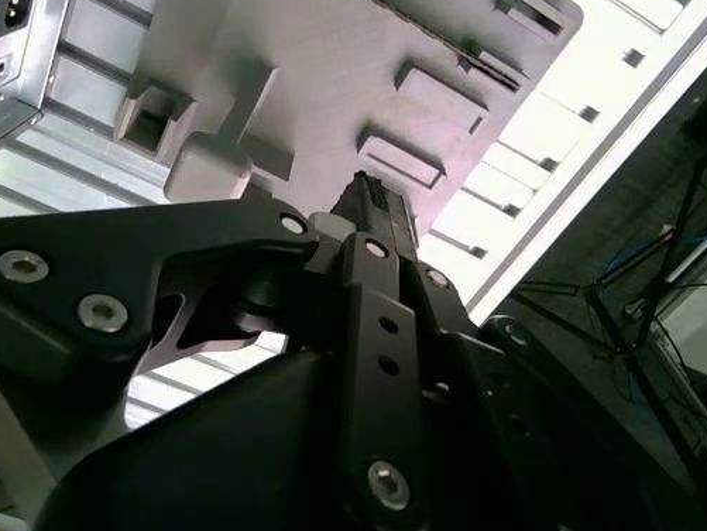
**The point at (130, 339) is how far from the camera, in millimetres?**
72 mm

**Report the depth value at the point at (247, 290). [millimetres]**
109 mm

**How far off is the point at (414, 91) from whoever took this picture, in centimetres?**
32.7 cm

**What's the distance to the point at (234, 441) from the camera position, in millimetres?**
69 mm

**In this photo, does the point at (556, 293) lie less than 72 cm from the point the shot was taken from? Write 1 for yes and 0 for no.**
0

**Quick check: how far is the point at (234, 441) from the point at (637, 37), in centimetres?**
35.4 cm

